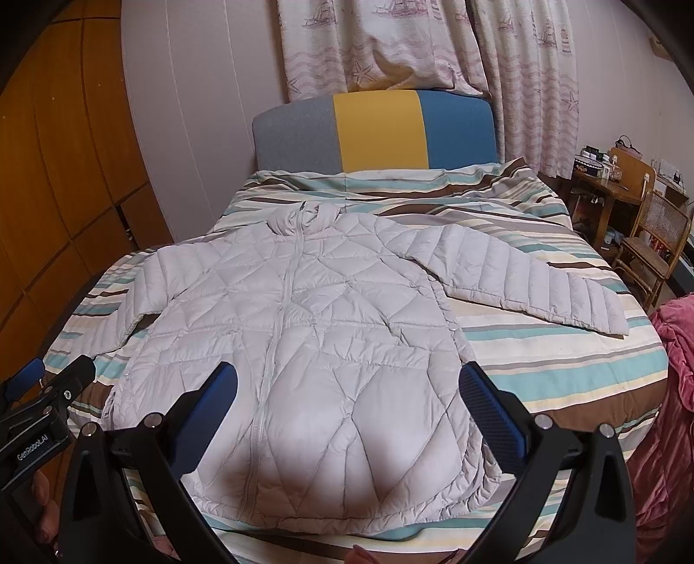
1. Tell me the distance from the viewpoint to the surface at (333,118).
~97.0 centimetres.
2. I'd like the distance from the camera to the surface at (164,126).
~112.9 centimetres.
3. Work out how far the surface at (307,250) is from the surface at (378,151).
~75.9 centimetres.
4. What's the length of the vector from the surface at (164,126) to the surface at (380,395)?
~184.7 centimetres.
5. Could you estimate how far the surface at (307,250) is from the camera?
~50.4 centimetres.
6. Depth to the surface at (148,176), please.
~133.0 centimetres.
